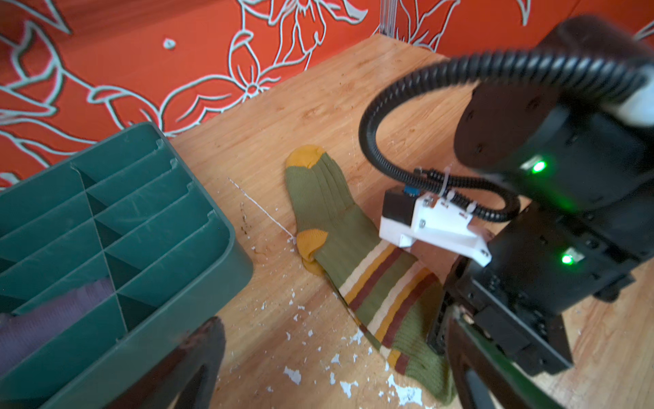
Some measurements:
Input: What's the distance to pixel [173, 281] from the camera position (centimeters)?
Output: 26 centimeters
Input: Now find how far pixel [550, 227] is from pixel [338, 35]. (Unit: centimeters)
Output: 67 centimeters
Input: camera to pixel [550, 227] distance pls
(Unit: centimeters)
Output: 13 centimeters
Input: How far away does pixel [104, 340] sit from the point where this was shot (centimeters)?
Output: 23 centimeters
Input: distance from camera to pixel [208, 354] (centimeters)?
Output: 8 centimeters
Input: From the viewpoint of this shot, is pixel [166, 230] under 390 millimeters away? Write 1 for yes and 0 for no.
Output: 1
